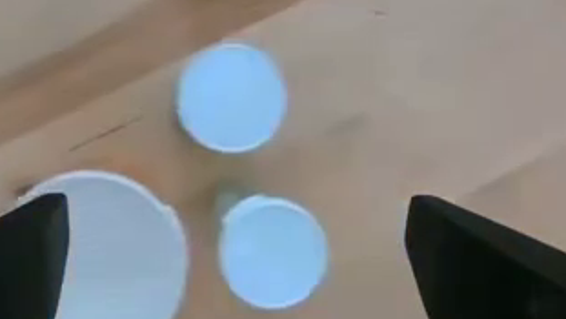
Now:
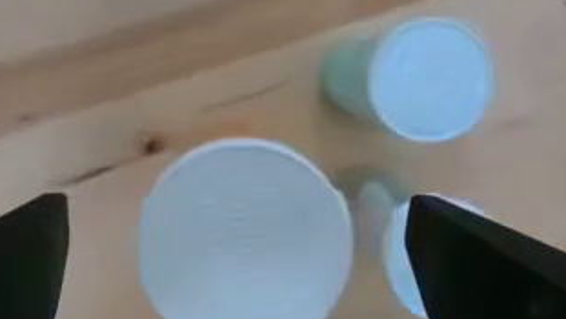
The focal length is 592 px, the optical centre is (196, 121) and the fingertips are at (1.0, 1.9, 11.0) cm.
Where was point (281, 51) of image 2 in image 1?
[131, 88]
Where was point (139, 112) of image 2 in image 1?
[4, 162]
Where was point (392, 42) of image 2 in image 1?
[194, 70]
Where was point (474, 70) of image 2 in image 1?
[267, 85]
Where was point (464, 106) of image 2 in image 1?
[266, 117]
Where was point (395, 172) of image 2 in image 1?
[249, 182]
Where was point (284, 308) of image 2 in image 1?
[133, 317]
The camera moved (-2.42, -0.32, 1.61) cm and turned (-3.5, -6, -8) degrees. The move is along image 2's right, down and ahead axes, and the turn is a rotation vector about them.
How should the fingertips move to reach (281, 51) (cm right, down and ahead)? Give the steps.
In image 1: (131, 88)
Lens distortion: small
With the camera's turn undone = (131, 88) rotated by (3.5, 6, 8) degrees = (201, 47)
Shift in x = 201 - 281 = -80 px
Pixels from centre = 201 - 196 = 5 px
Depth = (focal length * move right - pixels from centre * move ahead) / shift = (592 * (-2.42) - 5 * 1.61) / (-80) = (-1432.64 - 8.05) / (-80) = -1440.69 / (-80) = 18.0 cm
Right of the camera = (x - centre x) * depth / focal length = (281 - 196) * 18.0 / 592 = 2.6 cm
Down from the camera = (y - centre y) * depth / focal length = (51 - 121) * 18.0 / 592 = -2.1 cm
Offset = (right, down, depth) - fingertips = (2.6, -2.1, 18.0) - (1.0, 1.9, 11.0) = (1.6, -4.0, 7.0) cm
Between the fingers? no
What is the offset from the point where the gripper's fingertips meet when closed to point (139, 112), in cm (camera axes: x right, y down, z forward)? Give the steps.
In image 1: (4, 162)
Lens distortion: small
With the camera's turn undone = (4, 162) rotated by (3.5, 6, 8) degrees = (69, 103)
Shift in x = 69 - 139 = -70 px
Pixels from centre = 69 - 196 = -127 px
Depth = (focal length * move right - pixels from centre * move ahead) / shift = (592 * (-2.42) - (-127) * 1.61) / (-70) = (-1432.64 - (-204.47)) / (-70) = -1228.17 / (-70) = 17.5 cm
Right of the camera = (x - centre x) * depth / focal length = (139 - 196) * 17.5 / 592 = -1.7 cm
Down from the camera = (y - centre y) * depth / focal length = (112 - 121) * 17.5 / 592 = -0.3 cm
Offset = (right, down, depth) - fingertips = (-1.7, -0.3, 17.5) - (1.0, 1.9, 11.0) = (-2.7, -2.2, 6.5) cm
Between the fingers? no
